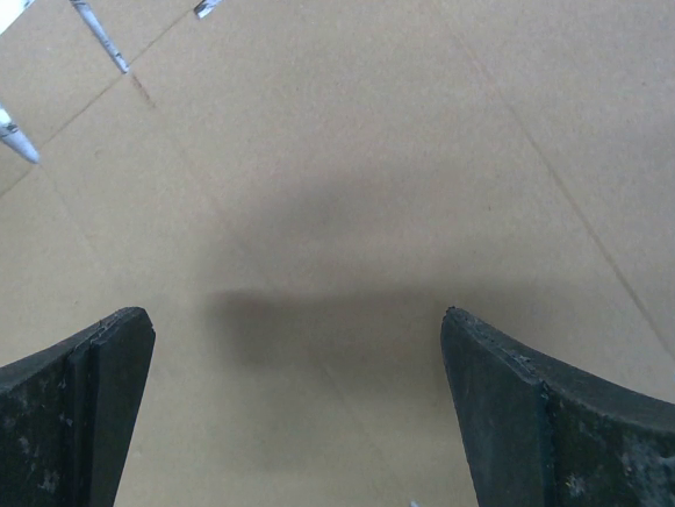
- From this vantage point, how far off is the surface at <8, 159>?
A: 7.3 inches
B: 26.4 inches
C: 13.9 inches
D: 50.4 inches
- A
- camera to the surface at <419, 164> distance pls
A: 6.2 inches
B: 10.0 inches
- A
- In the actual world, the surface at <469, 186> is how far from the surface at <257, 7>?
A: 3.5 inches
B: 2.3 inches
C: 7.7 inches
D: 5.2 inches
- A
- Length of the straight line joining the surface at <8, 322> and the surface at <419, 164>?
A: 14.3 inches
B: 30.2 inches
C: 3.2 inches
D: 6.8 inches
- D
- Measure the straight-line distance from the surface at <607, 468> to the surface at <236, 271>.
A: 9.5 inches
B: 5.1 inches
- B
